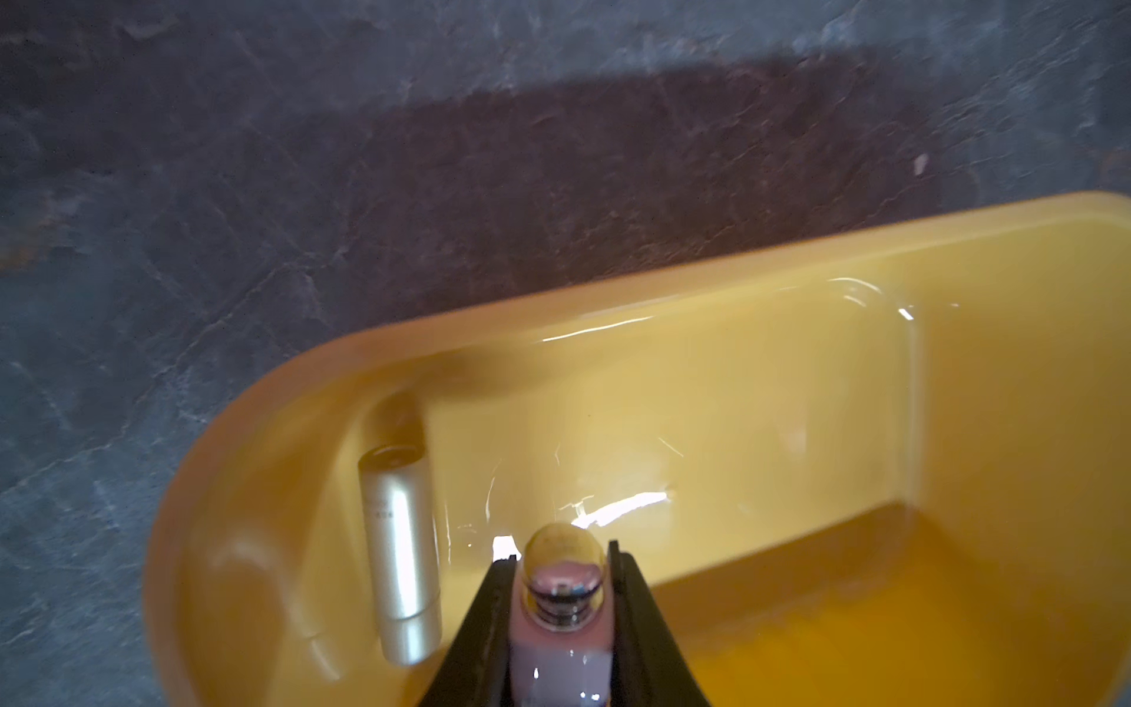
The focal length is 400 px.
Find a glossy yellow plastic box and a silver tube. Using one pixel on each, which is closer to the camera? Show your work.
Glossy yellow plastic box: at (834, 423), depth ≈ 16.4 cm
Silver tube: at (394, 475), depth ≈ 11.6 cm
Comparison: 11.6 < 16.4
Closer to the camera: silver tube
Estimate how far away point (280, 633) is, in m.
0.09
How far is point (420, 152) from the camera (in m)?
0.12
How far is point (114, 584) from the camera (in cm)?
12.8
